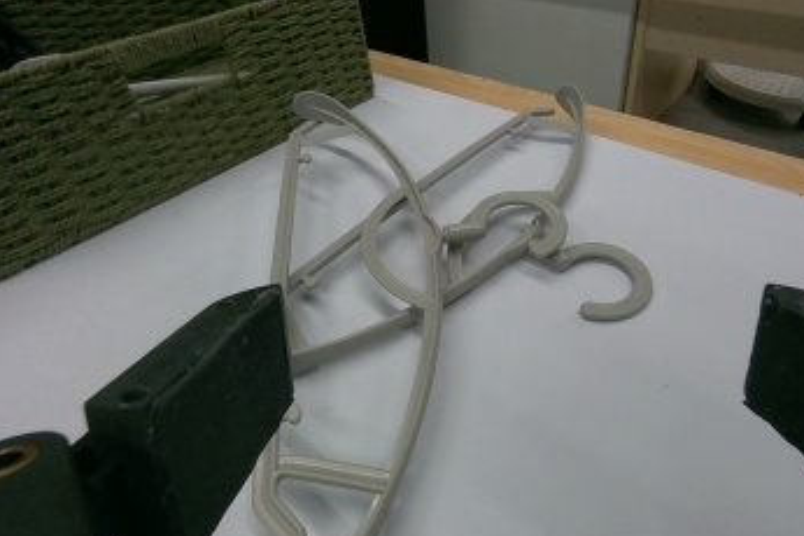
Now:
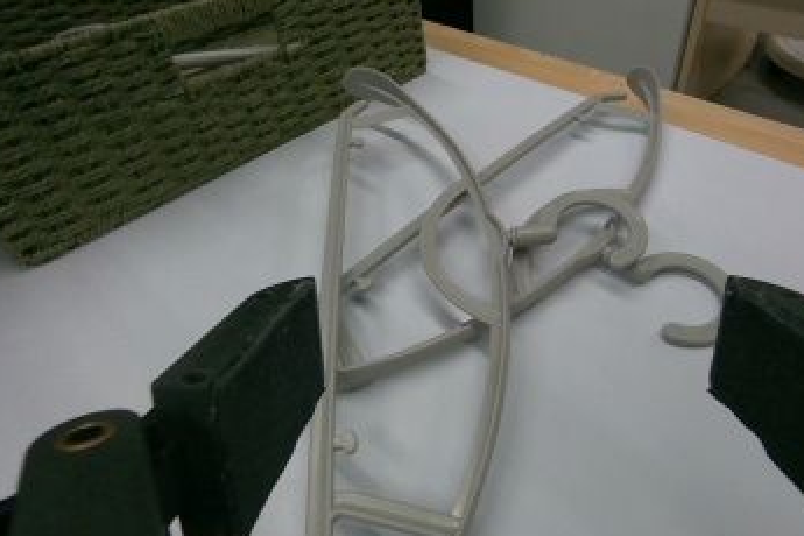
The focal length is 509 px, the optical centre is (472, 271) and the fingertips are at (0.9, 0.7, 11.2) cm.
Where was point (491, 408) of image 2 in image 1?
[422, 379]
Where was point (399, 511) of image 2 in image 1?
[336, 468]
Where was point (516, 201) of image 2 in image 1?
[452, 206]
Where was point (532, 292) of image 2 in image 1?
[464, 281]
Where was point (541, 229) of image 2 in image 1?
[472, 226]
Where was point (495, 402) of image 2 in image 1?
[425, 373]
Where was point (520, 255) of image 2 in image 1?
[454, 250]
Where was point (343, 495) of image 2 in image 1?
[287, 457]
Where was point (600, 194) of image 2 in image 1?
[526, 195]
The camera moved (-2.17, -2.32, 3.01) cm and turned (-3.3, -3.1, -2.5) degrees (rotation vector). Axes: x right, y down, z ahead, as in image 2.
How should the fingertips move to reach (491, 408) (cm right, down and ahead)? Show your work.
Match in image 1: (422, 379)
Lens distortion: small
Without the rotation = (422, 379) rotated by (3.3, 3.1, 2.5) degrees = (446, 347)
Parallax in y = 347 - 408 = -61 px
Pixels from centre = 347 - 271 = 76 px
Depth = (focal length × move down - pixels from centre × move ahead) / parallax = (509 × (-2.32) - 76 × 3.01) / (-61) = (-1180.88 - 228.76) / (-61) = -1409.64 / (-61) = 23.1 cm
Right of the camera = (x - centre x) × depth / focal length = (491 - 472) × 23.1 / 509 = 0.9 cm
Down from the camera = (y - centre y) × depth / focal length = (408 - 271) × 23.1 / 509 = 6.2 cm
Offset = (right, down, depth) - fingertips = (0.9, 6.2, 23.1) - (0.9, 0.7, 11.2) = (0.0, 5.5, 11.9) cm
Is that point where the fingertips would close? no
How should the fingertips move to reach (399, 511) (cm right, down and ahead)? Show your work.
Match in image 1: (336, 468)
Lens distortion: small
Without the rotation = (336, 468) rotated by (3.3, 3.1, 2.5) degrees = (360, 427)
Parallax in y = 427 - 511 = -84 px
Pixels from centre = 427 - 271 = 156 px
Depth = (focal length × move down - pixels from centre × move ahead) / parallax = (509 × (-2.32) - 156 × 3.01) / (-84) = (-1180.88 - 469.56) / (-84) = -1650.44 / (-84) = 19.6 cm
Right of the camera = (x - centre x) × depth / focal length = (399 - 472) × 19.6 / 509 = -2.8 cm
Down from the camera = (y - centre y) × depth / focal length = (511 - 271) × 19.6 / 509 = 9.2 cm
Offset = (right, down, depth) - fingertips = (-2.8, 9.2, 19.6) - (0.9, 0.7, 11.2) = (-3.7, 8.5, 8.4) cm
Is that point where the fingertips would close? no
